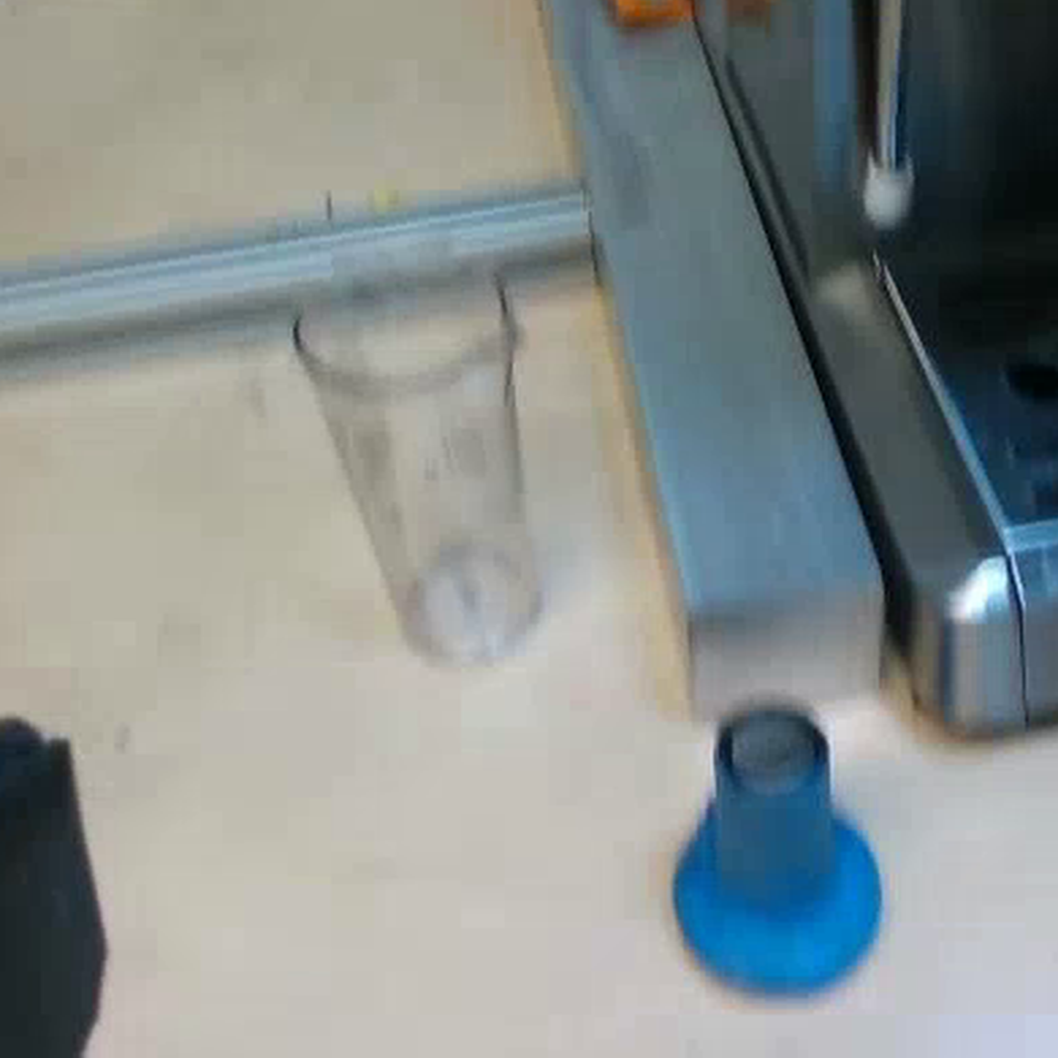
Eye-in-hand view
### For my lab report, what is the width of the blue tamper? (in centimeters)
Around 4.5 centimeters, I'd say.

### Along the viewing direction, how far away is the grey metal beam? (in centimeters)
Around 49.0 centimeters.

### At what distance from the camera does the aluminium rail appear? (in centimeters)
It's about 55.8 centimeters away.

